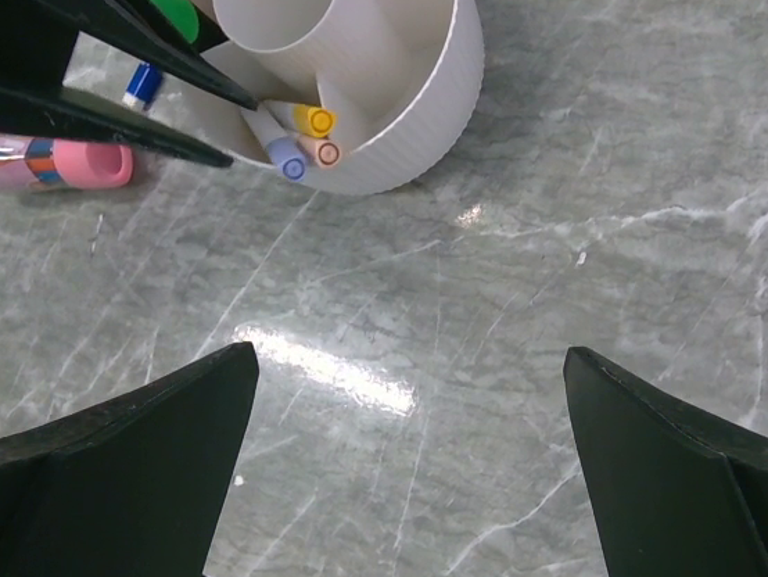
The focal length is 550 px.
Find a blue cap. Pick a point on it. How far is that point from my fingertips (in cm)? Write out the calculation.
Where the fingertips would meet: at (406, 357), depth ~ 14.9 cm
Blue cap: at (284, 154), depth ~ 22.5 cm
Ahead = object depth - fingertip depth = 22.5 - 14.9 = 7.6 cm
Right of the fingertips ~ -5.3 cm
Down from the fingertips ~ -7.4 cm
Total distance = sqrt(ahead**2 + right**2 + down**2) = sqrt(7.6**2 + (-5.3)**2 + (-7.4)**2) = 11.9 cm
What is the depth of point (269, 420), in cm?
35.7
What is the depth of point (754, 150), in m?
0.282
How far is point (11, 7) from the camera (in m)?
0.190
